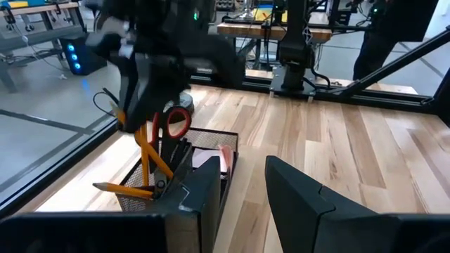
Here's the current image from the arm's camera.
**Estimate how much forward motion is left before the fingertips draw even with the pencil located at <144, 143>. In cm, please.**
13.2

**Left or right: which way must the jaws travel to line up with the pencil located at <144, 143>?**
left

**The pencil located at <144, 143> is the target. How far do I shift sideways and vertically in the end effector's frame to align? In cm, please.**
left by 10.1, down by 4.6

